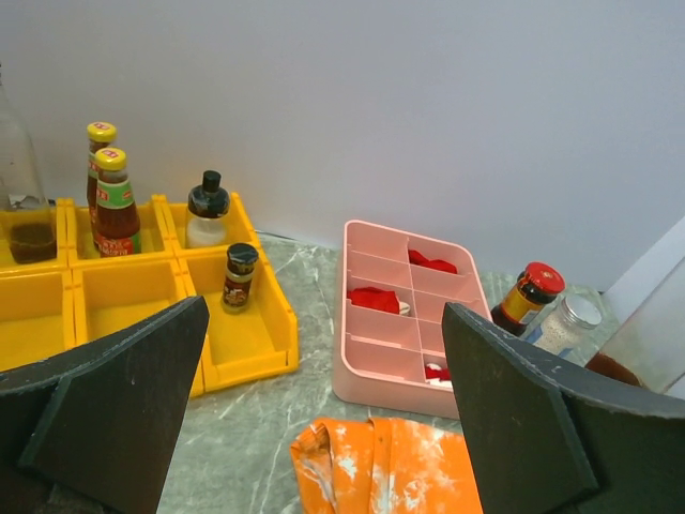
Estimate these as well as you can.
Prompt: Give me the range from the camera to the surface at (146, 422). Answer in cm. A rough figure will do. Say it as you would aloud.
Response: ten centimetres

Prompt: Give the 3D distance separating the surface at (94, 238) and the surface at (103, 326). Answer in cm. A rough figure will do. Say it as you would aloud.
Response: thirteen centimetres

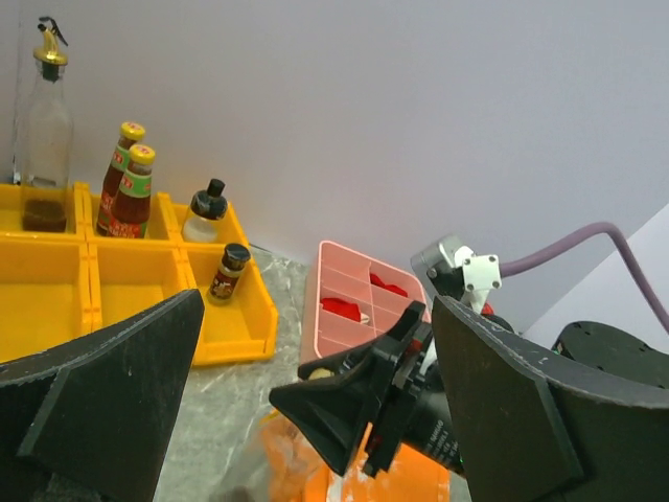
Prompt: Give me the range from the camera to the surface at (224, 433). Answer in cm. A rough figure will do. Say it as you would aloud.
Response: fifty-two centimetres

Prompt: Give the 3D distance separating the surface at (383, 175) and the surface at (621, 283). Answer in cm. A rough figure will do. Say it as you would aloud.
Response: sixty-one centimetres

